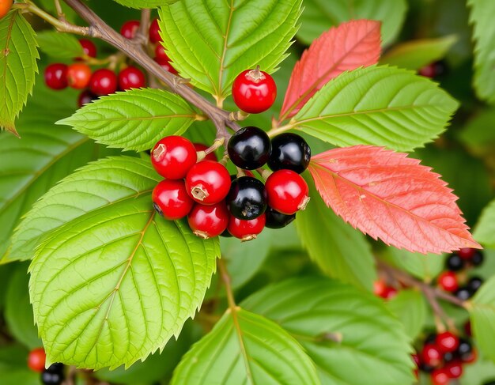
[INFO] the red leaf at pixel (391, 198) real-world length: 4.0 cm.
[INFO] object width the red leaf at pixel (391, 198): 1.8 cm.
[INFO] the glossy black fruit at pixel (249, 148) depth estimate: 14.4 cm.
